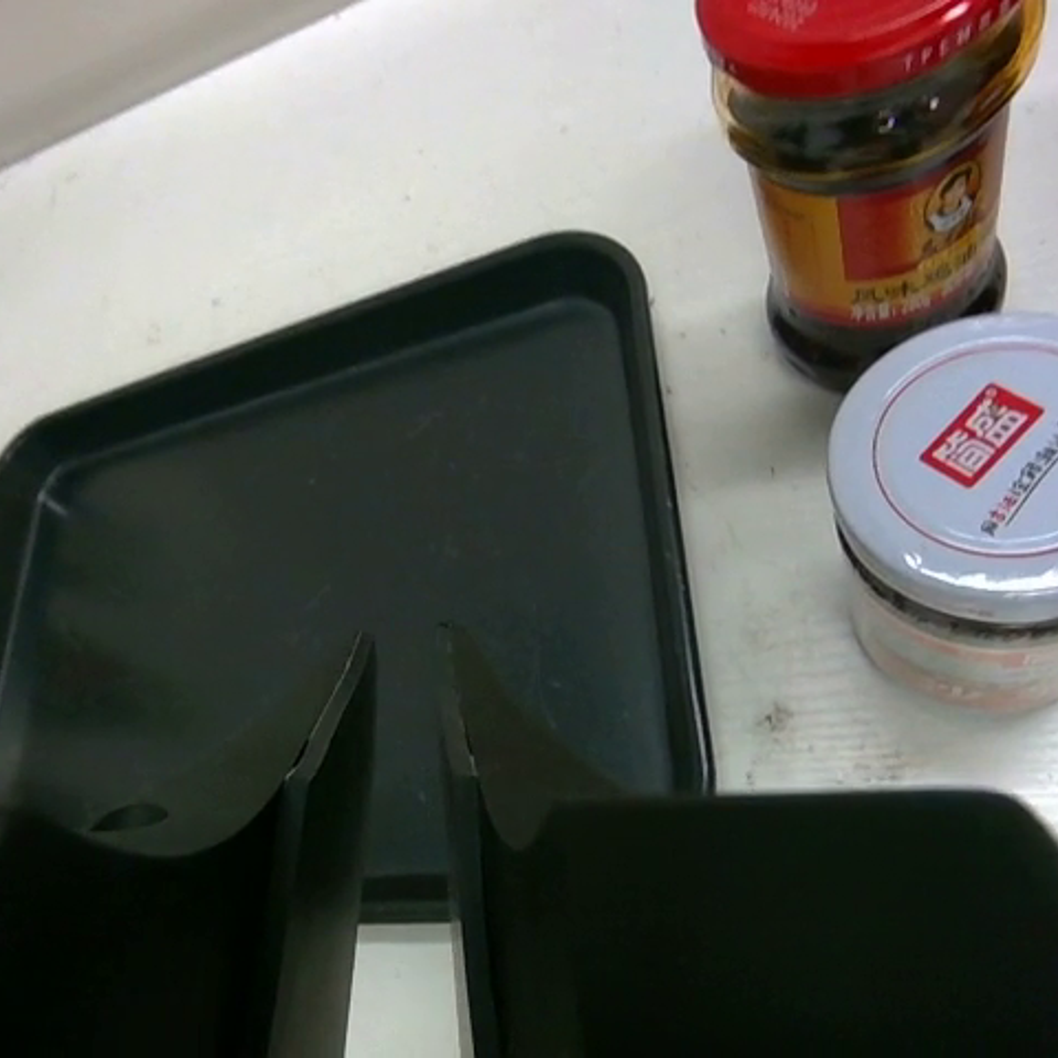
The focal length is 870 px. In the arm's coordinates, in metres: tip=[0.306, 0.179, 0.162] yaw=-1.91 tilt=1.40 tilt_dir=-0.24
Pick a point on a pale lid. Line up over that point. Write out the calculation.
Pale lid: at (981, 461)
Going straight down, the gripper lands at: (642, 799)
Offset right in the image ≈ 0.097 m
Offset up in the image ≈ 0.034 m
Image right, in the arm's axes = (cos(yaw), sin(yaw)) = (cos(-1.91), sin(-1.91)) = (-0.333, -0.943)
Image up, in the arm's axes = (-sin(yaw), cos(yaw)) = (0.943, -0.333)
Move = offset right × image right + offset up × image up = 0.097 × (-0.333, -0.943) + 0.034 × (0.943, -0.333) = (0.000, -0.103) m
Goal = tip + move = (0.306, 0.179) + (0.000, -0.103) = (0.306, 0.076) m
Distance to move = √(0.000² + (-0.103)²) = 0.103 m
Lined up to begin with (within 0.02 m)? 0.103 ≥ 0.02, so no
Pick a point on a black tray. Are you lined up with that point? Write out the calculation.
Black tray: at (413, 461)
Going straight down, the gripper lands at: (642, 799)
Offset right in the image ≈ -0.075 m
Offset up in the image ≈ 0.139 m
Image right, in the arm's axes = (cos(yaw), sin(yaw)) = (cos(-1.91), sin(-1.91)) = (-0.333, -0.943)
Image up, in the arm's axes = (-sin(yaw), cos(yaw)) = (0.943, -0.333)
Move = offset right × image right + offset up × image up = -0.075 × (-0.333, -0.943) + 0.139 × (0.943, -0.333) = (0.156, 0.024) m
Goal = tip + move = (0.306, 0.179) + (0.156, 0.024) = (0.462, 0.203) m
Distance to move = √(0.156² + 0.024²) = 0.158 m
Lined up (within 0.02 m)? 0.158 ≥ 0.02, so no
